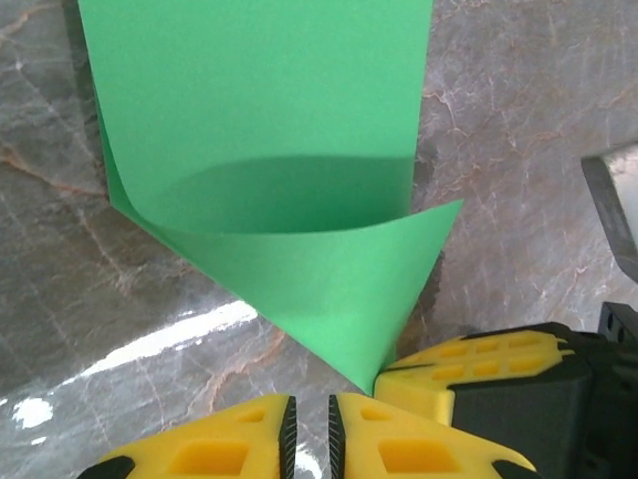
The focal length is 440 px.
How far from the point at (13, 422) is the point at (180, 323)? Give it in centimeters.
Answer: 4.2
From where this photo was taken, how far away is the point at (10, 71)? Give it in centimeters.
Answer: 8.1
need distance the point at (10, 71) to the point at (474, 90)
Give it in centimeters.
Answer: 14.2
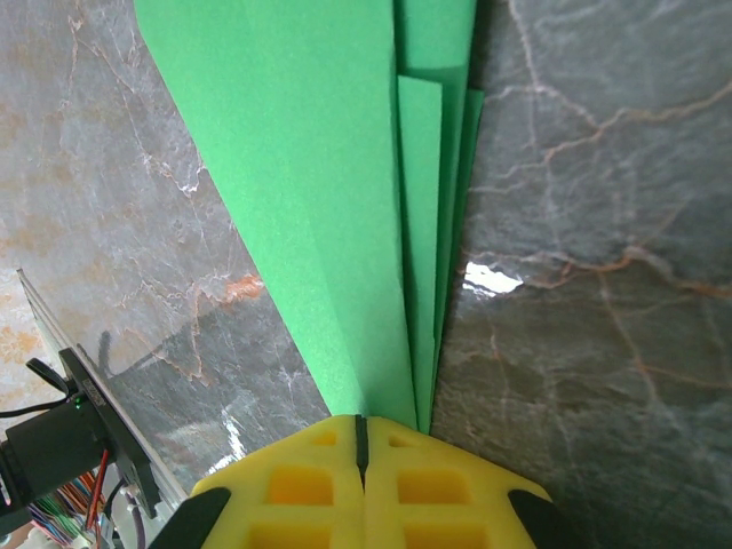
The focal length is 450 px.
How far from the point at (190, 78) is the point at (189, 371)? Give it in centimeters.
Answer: 11.6
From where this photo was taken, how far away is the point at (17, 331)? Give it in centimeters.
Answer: 59.2
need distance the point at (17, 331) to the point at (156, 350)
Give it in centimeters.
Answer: 54.5
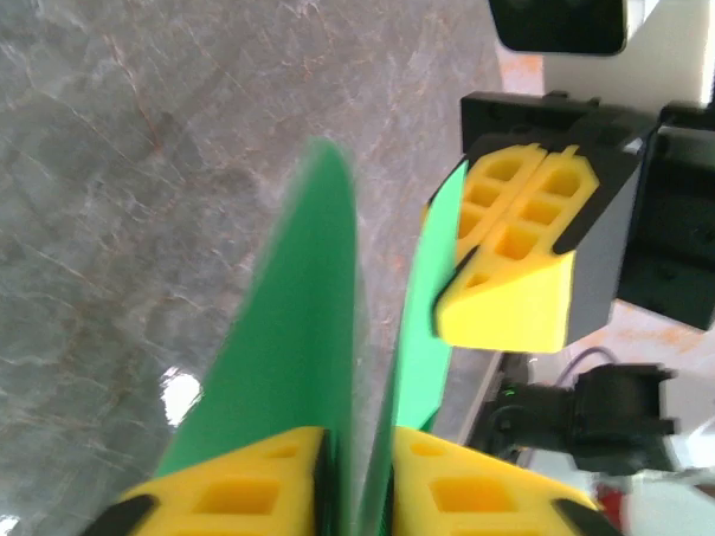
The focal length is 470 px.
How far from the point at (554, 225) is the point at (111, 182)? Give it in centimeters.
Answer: 14.2
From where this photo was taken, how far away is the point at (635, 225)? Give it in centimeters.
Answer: 15.4
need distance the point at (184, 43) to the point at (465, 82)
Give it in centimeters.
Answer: 33.0
